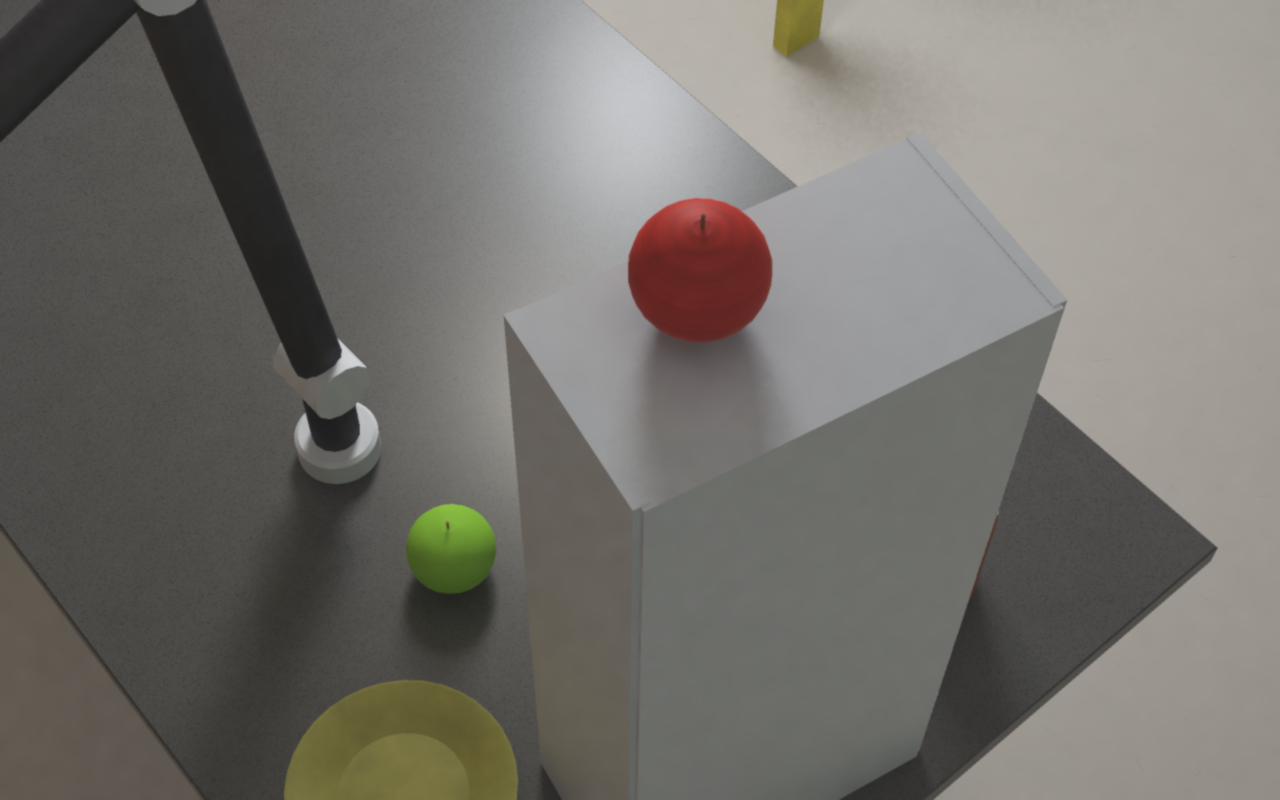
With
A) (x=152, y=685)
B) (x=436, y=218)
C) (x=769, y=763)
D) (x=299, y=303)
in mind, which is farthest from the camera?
(x=436, y=218)

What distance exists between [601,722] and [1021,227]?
2.01 m

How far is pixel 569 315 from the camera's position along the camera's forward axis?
109.7cm

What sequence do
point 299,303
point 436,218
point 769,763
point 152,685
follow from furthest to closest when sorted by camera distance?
point 436,218
point 152,685
point 299,303
point 769,763

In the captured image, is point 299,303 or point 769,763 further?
point 299,303

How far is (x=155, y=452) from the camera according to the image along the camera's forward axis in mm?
1818

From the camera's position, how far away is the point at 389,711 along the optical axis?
1652mm

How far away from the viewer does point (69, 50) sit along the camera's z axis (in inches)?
48.47

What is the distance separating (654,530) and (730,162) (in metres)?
1.05

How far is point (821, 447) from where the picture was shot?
1.08m

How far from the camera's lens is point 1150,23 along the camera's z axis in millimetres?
3427

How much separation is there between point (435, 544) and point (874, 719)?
0.43 metres

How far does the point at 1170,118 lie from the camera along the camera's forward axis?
329.3 centimetres

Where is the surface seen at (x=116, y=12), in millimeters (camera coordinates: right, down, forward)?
(-347, -257, 1232)

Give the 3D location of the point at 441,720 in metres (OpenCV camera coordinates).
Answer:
(-0.176, 0.285, 1.649)

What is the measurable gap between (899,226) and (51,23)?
57.1cm

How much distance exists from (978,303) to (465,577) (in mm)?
719

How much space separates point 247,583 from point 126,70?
0.69 m

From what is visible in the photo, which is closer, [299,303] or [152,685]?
[299,303]

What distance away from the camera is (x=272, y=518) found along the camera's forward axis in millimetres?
1777

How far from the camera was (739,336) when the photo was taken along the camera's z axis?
3.574 ft

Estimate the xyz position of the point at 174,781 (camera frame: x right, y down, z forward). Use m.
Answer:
(-0.645, 0.528, 2.570)

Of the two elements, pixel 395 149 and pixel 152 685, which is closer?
pixel 152 685
